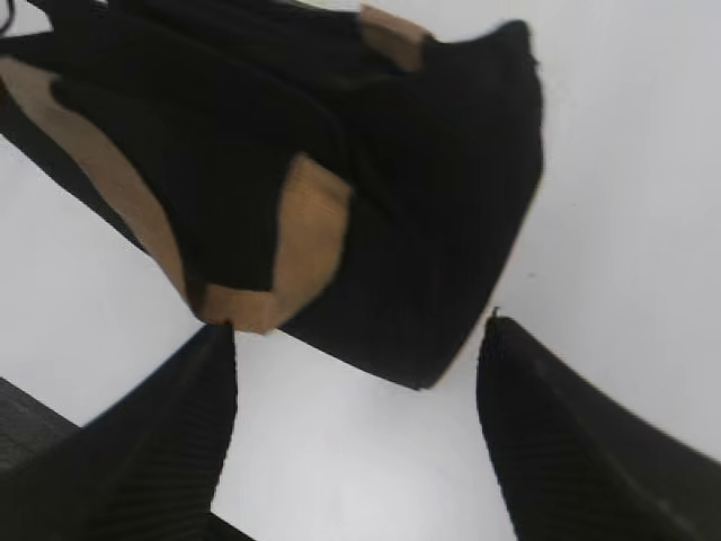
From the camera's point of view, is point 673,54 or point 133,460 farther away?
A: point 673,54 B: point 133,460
A

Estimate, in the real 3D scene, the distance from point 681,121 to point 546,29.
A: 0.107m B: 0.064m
A

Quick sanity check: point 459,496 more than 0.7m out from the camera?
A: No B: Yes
A

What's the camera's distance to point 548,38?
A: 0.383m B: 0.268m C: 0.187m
A

